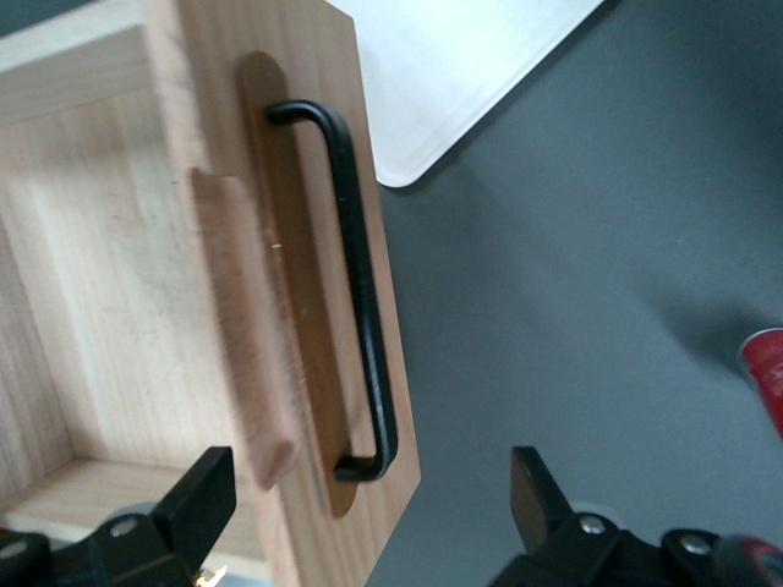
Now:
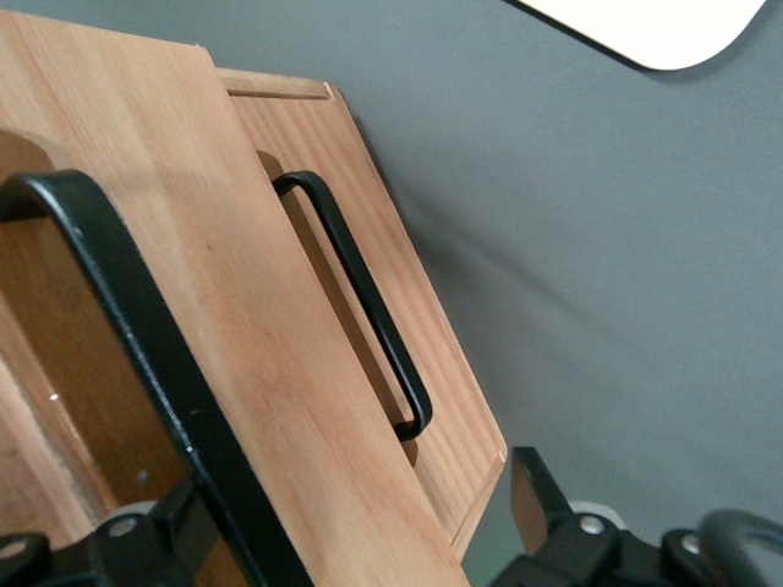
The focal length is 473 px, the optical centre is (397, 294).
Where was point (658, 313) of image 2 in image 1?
hidden
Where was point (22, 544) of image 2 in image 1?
on the gripper
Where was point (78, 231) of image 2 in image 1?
moved
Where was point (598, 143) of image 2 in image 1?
hidden
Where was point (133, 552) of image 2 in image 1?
on the gripper
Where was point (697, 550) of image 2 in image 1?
on the gripper
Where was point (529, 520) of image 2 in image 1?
on the gripper
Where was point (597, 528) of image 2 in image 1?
on the gripper
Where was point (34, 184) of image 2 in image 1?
moved
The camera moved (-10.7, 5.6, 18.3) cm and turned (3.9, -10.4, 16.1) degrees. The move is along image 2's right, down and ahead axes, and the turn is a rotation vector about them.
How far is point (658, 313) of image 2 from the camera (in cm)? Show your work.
Match in image 1: hidden, so can't triangulate
Depth by eye ≈ 31.3 cm
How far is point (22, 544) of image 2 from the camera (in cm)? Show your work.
Match in image 1: it moves with the camera, so can't triangulate
Depth by eye ≈ 9.1 cm
